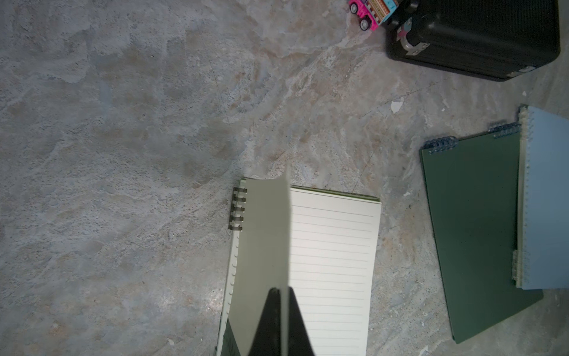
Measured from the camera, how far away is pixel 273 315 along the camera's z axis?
0.246ft

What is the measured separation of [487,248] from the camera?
29.8 cm

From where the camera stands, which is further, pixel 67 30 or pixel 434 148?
pixel 434 148

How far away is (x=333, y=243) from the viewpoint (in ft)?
0.81

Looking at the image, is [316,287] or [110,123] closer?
[110,123]

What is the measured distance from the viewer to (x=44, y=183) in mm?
189

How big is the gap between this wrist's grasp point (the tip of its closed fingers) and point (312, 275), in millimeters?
161

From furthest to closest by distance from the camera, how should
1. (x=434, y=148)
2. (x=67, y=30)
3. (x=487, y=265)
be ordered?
(x=487, y=265), (x=434, y=148), (x=67, y=30)

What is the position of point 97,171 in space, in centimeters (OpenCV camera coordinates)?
(-18.2, -1.0, 19.8)

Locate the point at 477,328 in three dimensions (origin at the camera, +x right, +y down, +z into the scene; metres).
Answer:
(0.291, 0.202, 0.293)

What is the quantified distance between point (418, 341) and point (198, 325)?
290 mm

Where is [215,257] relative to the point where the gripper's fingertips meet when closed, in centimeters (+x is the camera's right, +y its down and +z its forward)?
(-7.1, 2.7, 12.4)

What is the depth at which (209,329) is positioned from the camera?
216 mm

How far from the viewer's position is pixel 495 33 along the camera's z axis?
8.94 inches

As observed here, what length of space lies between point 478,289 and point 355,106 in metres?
0.31

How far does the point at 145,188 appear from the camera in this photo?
0.21 m

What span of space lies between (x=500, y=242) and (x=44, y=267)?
0.57 metres

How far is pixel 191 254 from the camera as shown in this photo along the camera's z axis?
0.701 ft

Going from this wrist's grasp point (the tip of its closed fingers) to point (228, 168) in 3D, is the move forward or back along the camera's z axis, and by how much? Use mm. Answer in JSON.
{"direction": "forward", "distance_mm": 129}

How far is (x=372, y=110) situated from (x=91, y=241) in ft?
1.13

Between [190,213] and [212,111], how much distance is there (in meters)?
0.11

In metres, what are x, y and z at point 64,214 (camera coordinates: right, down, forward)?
(-0.208, 0.029, 0.191)

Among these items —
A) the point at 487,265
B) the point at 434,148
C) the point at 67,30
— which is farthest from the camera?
the point at 487,265

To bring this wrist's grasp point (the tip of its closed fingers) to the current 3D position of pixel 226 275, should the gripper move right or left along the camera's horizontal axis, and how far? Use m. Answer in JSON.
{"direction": "left", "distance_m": 0.060}

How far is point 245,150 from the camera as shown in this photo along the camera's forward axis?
0.23 m

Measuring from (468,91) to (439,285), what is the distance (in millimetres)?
271

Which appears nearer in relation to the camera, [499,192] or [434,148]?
[434,148]
